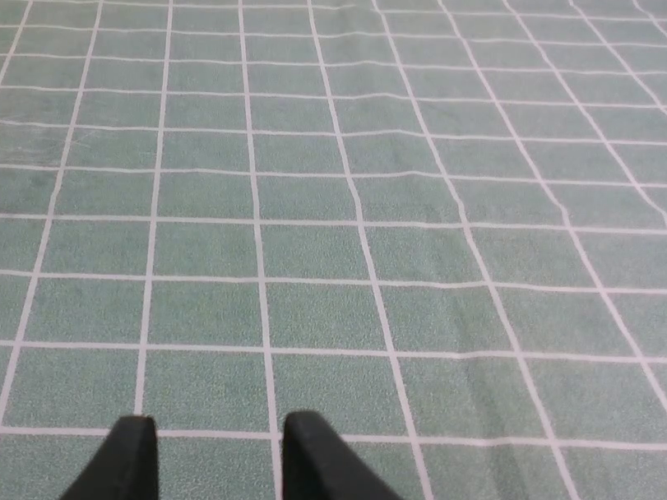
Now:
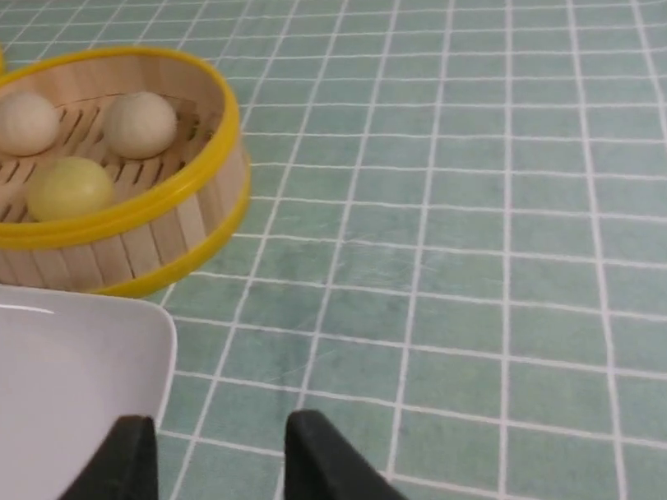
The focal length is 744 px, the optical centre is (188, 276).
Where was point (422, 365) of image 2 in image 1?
[65, 233]
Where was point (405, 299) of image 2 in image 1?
[52, 174]
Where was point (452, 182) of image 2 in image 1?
[111, 68]
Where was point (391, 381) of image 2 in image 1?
[30, 251]
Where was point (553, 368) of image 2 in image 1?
[202, 225]
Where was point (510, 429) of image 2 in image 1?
[155, 283]
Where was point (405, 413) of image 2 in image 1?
[42, 281]
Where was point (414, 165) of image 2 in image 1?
[73, 54]
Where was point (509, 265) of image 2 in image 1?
[163, 138]
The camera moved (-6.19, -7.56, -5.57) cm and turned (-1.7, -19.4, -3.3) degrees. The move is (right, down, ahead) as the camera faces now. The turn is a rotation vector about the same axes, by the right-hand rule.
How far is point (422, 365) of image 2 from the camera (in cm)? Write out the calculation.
In image 1: (65, 233)
Lens distortion: small
Without the rotation = (65, 233) rotated by (1.7, 19.4, 3.3) degrees = (323, 211)
Disparity in y = 211 - 365 = -154 px
Pixels from centre = 211 - 276 = -65 px
Depth = (focal length · move down - pixels from centre · move ahead) / disparity = (744 · (-7.56) - (-65) · (-5.57)) / (-154) = (-5624.64 - 362.05) / (-154) = -5986.69 / (-154) = 38.9 cm
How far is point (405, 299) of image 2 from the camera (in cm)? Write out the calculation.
In image 1: (52, 174)
Lens distortion: small
Without the rotation = (52, 174) rotated by (1.7, 19.4, 3.3) degrees = (313, 151)
Disparity in y = 151 - 299 = -148 px
Pixels from centre = 151 - 276 = -125 px
Depth = (focal length · move down - pixels from centre · move ahead) / disparity = (744 · (-7.56) - (-125) · (-5.57)) / (-148) = (-5624.64 - 696.25) / (-148) = -6320.89 / (-148) = 42.7 cm
